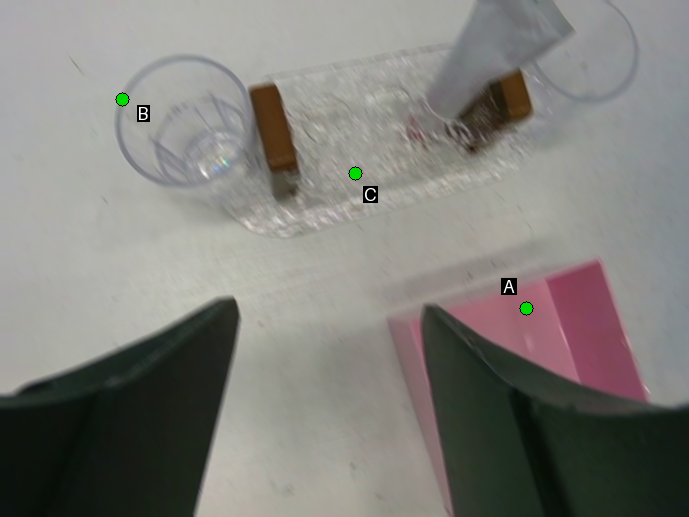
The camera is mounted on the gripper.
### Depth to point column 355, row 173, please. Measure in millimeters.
about 353 millimeters

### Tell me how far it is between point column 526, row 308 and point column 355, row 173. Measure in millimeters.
about 185 millimeters

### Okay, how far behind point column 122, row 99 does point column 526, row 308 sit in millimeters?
about 105 millimeters

